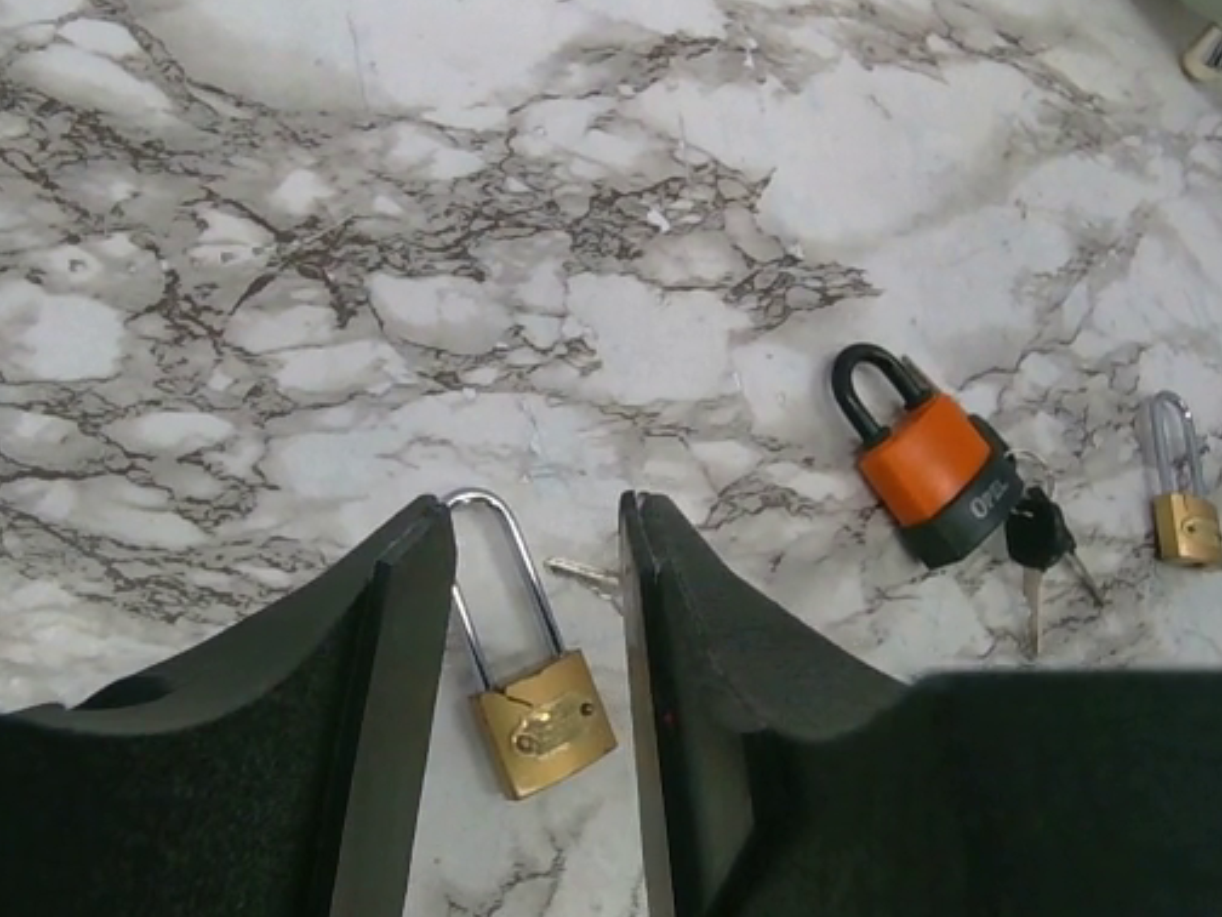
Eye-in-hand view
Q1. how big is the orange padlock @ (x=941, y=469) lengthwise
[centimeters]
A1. 7.2

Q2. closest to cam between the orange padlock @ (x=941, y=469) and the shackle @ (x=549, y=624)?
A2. shackle

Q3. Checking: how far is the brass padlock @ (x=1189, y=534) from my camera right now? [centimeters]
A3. 36.1

